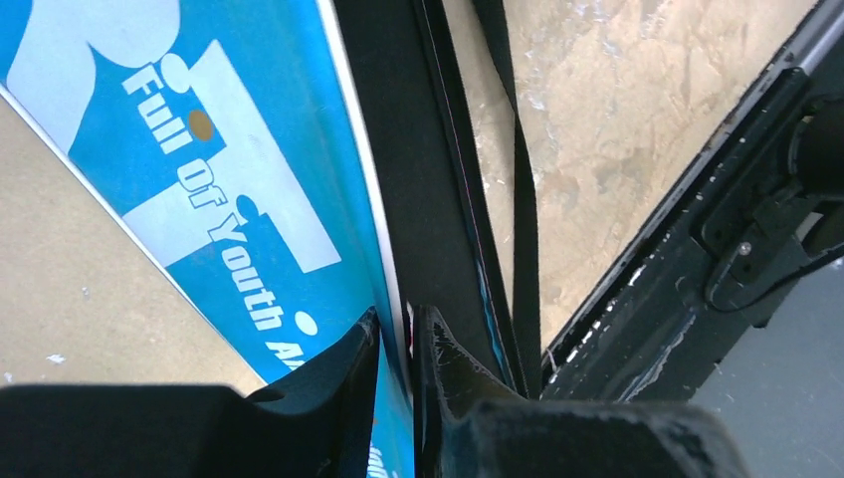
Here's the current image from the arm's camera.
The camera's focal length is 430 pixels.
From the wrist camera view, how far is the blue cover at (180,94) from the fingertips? 12 centimetres.
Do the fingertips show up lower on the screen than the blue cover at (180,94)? Yes.
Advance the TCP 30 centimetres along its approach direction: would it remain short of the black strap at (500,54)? No.
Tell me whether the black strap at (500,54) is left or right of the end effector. Right.
